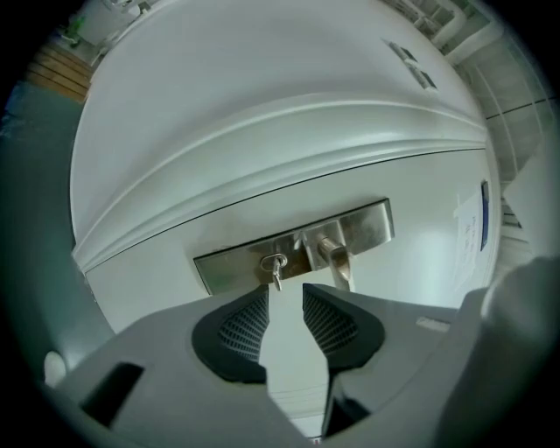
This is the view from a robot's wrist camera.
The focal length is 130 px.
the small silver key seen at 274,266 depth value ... 7.4 inches.
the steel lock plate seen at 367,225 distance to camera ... 7.2 inches.
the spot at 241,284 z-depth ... 7.6 inches.
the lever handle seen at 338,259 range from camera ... 5.5 inches.
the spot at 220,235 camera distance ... 7.5 inches.
